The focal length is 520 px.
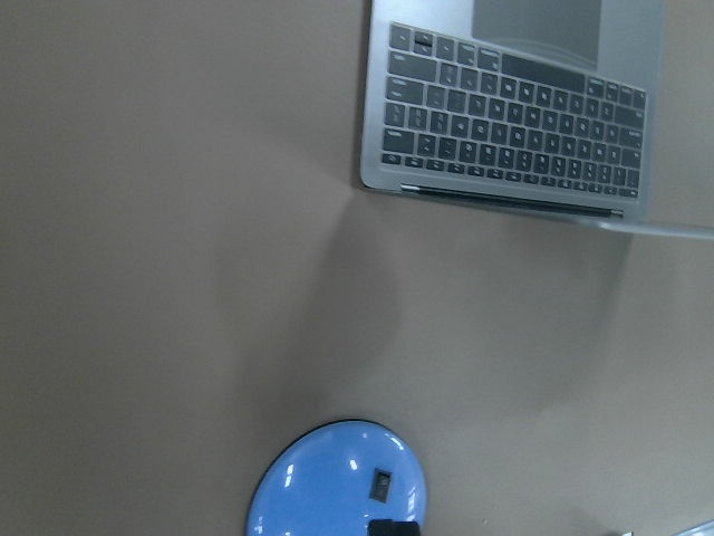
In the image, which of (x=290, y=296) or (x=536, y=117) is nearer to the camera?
(x=290, y=296)

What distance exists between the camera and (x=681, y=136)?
0.531 m

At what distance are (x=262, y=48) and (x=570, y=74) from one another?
0.890 ft

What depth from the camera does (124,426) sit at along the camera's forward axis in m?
0.331

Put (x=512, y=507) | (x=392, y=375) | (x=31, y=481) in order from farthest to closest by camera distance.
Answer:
(x=512, y=507) > (x=392, y=375) > (x=31, y=481)

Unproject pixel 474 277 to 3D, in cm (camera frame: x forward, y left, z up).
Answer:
(43.6, -9.8, -0.5)

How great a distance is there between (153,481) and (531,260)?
13.60 inches

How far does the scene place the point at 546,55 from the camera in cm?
44.1

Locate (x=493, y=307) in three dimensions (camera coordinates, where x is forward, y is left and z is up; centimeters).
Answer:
(44.7, -11.7, -3.1)

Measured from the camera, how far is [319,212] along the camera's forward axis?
37.5 centimetres

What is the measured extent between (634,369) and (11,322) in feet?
1.758

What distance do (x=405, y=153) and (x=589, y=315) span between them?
0.248 m

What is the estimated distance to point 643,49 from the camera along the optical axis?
0.491m

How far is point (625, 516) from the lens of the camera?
535 mm

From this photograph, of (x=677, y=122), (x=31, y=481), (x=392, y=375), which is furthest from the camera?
(x=677, y=122)

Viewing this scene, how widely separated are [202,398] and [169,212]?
0.411 ft

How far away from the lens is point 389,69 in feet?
1.252

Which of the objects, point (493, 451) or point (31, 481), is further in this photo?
point (493, 451)

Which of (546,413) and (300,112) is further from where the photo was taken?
(546,413)

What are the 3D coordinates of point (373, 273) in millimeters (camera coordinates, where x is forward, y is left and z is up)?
(397, -12, -1)

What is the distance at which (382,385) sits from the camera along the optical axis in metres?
0.407

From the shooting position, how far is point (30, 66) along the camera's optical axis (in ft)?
0.976

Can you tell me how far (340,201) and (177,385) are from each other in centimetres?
17.0
